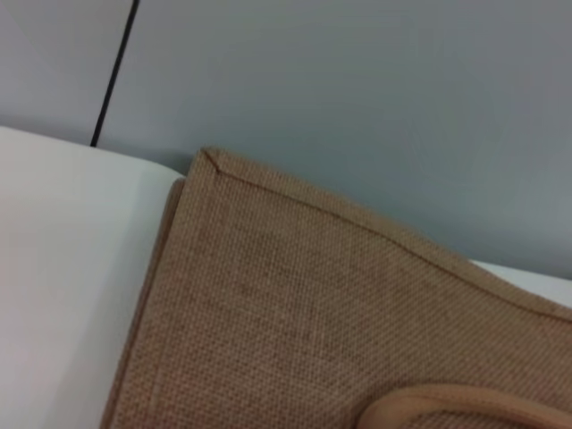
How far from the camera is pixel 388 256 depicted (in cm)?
28.7

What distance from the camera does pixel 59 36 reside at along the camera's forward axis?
234 millimetres

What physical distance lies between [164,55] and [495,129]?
0.560 feet

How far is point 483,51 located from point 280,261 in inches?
5.32

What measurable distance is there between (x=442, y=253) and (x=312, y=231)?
0.083m

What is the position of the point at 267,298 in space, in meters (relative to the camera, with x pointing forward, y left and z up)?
(0.239, 0.005, -0.036)

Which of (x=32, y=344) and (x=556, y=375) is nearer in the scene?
(x=32, y=344)

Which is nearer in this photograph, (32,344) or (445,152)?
(32,344)

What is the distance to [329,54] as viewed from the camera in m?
0.250

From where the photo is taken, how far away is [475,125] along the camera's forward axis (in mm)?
282

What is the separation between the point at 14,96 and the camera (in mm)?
251

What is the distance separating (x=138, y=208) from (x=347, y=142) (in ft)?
0.365

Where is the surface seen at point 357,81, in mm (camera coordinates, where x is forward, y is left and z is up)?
(260, -37, 64)

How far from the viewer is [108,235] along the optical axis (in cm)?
24.2

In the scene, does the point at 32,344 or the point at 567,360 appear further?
the point at 567,360

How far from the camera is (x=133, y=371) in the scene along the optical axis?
19.2 cm

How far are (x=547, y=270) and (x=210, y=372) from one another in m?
0.262

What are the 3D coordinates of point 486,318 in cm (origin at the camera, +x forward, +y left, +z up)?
(29.8, -11.2, -5.5)

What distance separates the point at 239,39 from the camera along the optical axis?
0.242 metres

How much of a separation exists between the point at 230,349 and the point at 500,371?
0.147 meters

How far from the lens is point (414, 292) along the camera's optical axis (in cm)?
28.2
